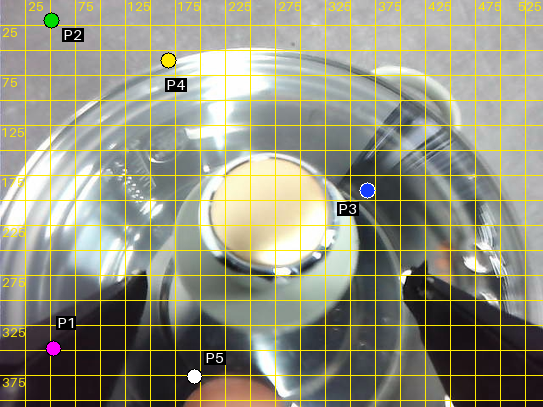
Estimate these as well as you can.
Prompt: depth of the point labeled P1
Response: approximately 84 millimetres

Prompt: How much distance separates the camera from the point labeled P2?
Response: approximately 411 millimetres

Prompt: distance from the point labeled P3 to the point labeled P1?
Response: approximately 200 millimetres

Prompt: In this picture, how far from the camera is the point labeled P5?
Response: approximately 244 millimetres

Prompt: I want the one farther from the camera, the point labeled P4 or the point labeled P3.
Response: the point labeled P4

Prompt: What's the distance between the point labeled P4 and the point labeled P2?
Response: approximately 143 millimetres

